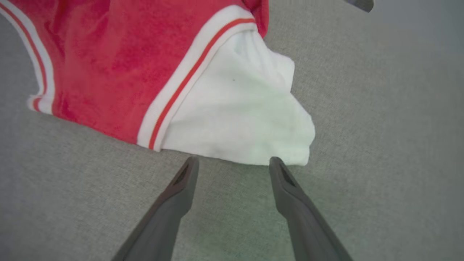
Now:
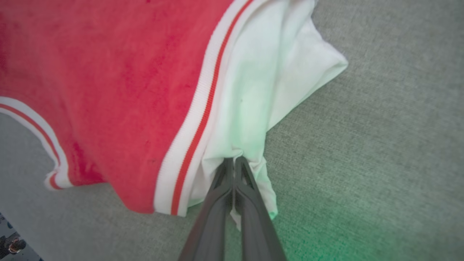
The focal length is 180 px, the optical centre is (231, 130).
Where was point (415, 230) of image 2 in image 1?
out of view
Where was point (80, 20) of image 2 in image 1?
out of view
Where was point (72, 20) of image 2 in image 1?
out of view
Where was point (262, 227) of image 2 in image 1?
on the gripper
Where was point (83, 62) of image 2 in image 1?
out of view
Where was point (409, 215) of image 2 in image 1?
out of view
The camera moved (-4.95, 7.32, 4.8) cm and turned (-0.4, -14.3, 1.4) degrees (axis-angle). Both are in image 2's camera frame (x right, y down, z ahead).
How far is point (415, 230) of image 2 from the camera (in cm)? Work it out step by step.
Match in image 1: out of view, so can't triangulate
Depth by eye ~ 7.3 cm
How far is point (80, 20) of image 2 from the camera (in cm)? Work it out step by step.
Match in image 1: out of view, so can't triangulate
Depth by eye ~ 12.0 cm
